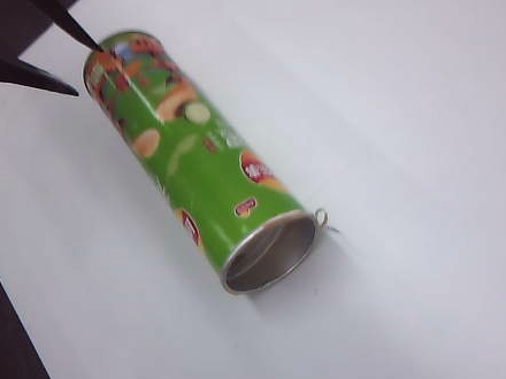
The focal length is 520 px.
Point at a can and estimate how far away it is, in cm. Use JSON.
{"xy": [237, 211], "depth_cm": 30.0}
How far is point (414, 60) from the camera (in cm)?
39.4
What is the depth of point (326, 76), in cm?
41.2
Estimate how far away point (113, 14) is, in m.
0.517
